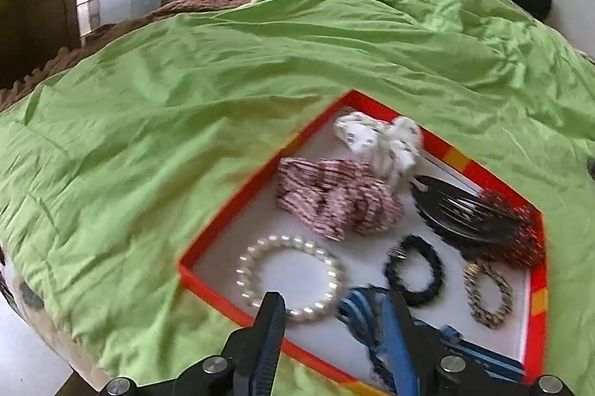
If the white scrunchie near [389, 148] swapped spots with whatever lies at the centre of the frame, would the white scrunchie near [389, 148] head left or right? Left.
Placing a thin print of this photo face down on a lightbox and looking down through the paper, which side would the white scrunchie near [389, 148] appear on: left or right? Left.
